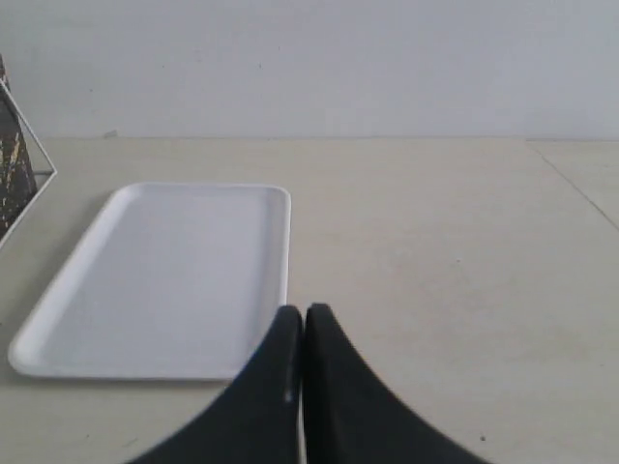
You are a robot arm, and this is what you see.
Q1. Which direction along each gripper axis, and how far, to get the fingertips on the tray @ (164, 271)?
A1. 12.5 cm left, 12.7 cm down and 28.4 cm forward.

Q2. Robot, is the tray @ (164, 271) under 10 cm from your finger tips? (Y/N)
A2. N.

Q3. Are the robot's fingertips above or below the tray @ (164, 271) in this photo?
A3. Below.

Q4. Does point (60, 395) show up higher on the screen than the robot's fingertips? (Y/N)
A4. N.

